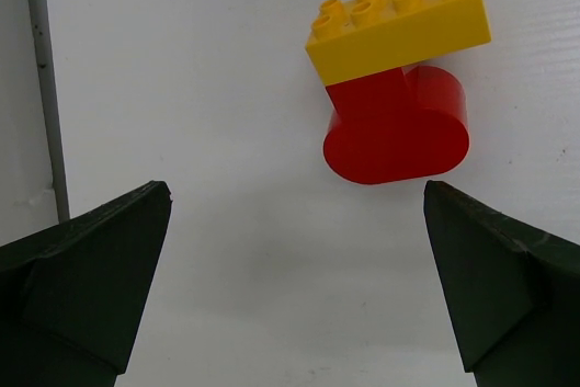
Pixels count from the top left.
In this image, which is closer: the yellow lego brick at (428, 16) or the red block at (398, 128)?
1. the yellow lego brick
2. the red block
1
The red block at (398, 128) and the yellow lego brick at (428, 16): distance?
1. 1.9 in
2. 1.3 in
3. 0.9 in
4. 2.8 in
1
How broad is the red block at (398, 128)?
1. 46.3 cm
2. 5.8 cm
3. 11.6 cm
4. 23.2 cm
2
